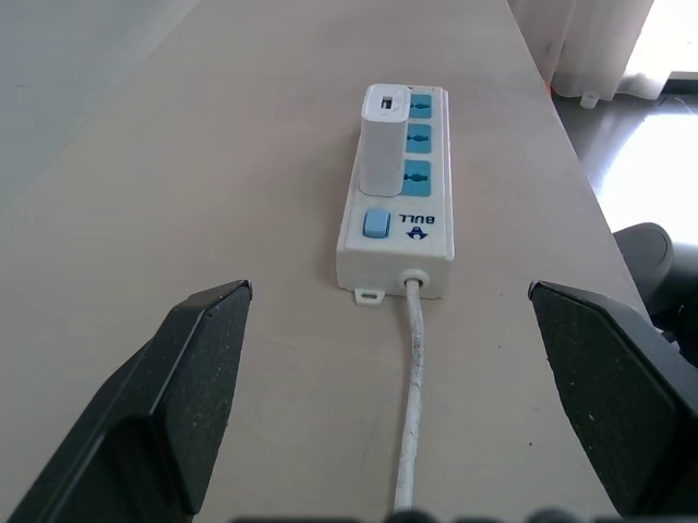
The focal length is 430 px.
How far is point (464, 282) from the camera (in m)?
0.239
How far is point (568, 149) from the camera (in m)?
0.312
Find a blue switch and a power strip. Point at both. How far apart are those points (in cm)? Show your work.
Blue switch: pixel (376, 222), depth ≈ 21.5 cm
Power strip: pixel (396, 239), depth ≈ 21.3 cm
Offset across the image ≈ 1.3 cm
Depth offset = 21.5 − 21.3 = 0.2 cm
Distance = √(offset across the image² + depth offset²) = √(1.3² + 0.2²) = 1.3 cm
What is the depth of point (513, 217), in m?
0.270
